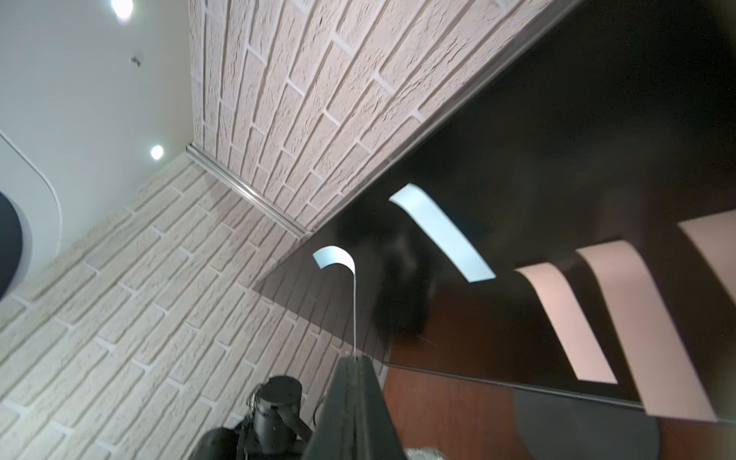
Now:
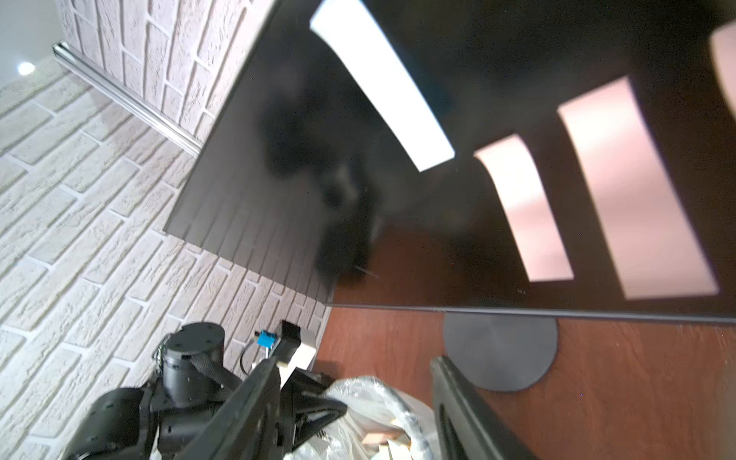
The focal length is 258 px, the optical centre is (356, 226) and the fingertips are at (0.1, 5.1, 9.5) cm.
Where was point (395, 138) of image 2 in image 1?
[445, 254]
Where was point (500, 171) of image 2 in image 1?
[540, 284]
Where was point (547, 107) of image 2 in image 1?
[571, 245]
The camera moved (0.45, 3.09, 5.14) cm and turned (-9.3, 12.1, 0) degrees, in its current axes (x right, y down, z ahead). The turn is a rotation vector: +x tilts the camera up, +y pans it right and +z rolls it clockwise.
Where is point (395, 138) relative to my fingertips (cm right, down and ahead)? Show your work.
In image 1: (445, 254)
Lens distortion: small, but non-square pixels can throw off triangulation
Estimated depth ≈ 14.1 cm
Right of the camera ≈ 2.1 cm
Down from the camera ≈ -4.5 cm
From the fingertips = (right, down, depth) − fingertips = (2.1, -4.5, 14.1) − (0.1, 5.1, 9.5) = (2.0, -9.6, 4.6) cm
Between the fingers? no
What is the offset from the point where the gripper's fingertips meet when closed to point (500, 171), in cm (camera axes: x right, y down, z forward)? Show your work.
In image 1: (540, 284)
Lens distortion: small, but non-square pixels can throw off triangulation
Estimated depth ≈ 13.8 cm
Right of the camera ≈ 7.7 cm
Down from the camera ≈ -2.7 cm
From the fingertips = (right, down, depth) − fingertips = (7.7, -2.7, 13.8) − (0.1, 5.1, 9.5) = (7.6, -7.8, 4.3) cm
Between the fingers? no
